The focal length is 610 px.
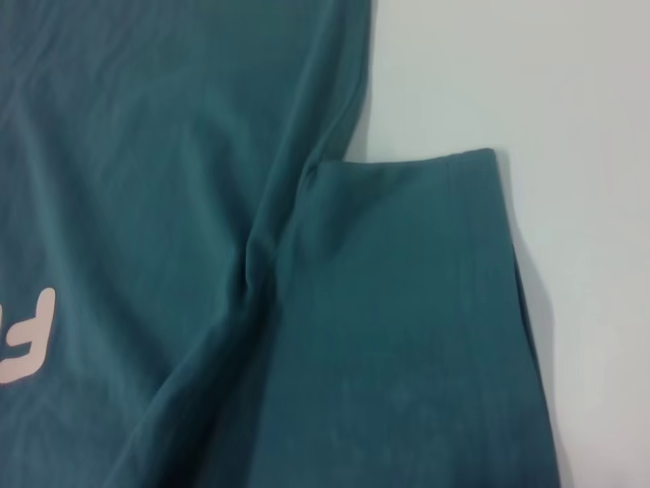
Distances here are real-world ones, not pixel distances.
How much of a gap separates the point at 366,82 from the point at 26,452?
0.235m

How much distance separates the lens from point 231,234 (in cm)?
28.6

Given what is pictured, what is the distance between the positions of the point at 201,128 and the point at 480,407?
0.669 ft

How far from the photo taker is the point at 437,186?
25.6 cm

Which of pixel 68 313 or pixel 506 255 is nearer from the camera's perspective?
pixel 506 255

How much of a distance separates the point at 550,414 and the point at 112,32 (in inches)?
13.54

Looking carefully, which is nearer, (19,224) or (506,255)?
(506,255)

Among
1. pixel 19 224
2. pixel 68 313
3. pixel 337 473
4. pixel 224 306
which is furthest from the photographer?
pixel 19 224

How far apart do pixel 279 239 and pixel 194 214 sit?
5.7 centimetres

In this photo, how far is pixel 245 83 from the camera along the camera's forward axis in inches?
12.95

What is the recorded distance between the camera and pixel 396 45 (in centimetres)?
29.9

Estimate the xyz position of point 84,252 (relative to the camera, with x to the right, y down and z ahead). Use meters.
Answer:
(-0.129, 0.003, 0.325)

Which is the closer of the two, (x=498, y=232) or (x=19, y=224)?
(x=498, y=232)

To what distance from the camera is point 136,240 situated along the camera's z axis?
31.4 centimetres

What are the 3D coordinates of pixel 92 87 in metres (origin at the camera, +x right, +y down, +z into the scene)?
(-0.146, -0.097, 0.380)

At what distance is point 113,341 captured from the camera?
11.48 inches

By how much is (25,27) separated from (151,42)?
0.129 m

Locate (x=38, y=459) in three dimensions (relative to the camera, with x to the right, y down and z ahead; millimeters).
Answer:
(-134, 97, 283)

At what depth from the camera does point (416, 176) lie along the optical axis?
26.1 centimetres

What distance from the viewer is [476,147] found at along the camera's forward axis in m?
0.259

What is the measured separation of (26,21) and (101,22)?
78mm

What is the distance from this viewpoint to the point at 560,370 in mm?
210

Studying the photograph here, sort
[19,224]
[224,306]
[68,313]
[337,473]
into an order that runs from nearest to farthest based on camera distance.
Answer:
[337,473]
[224,306]
[68,313]
[19,224]
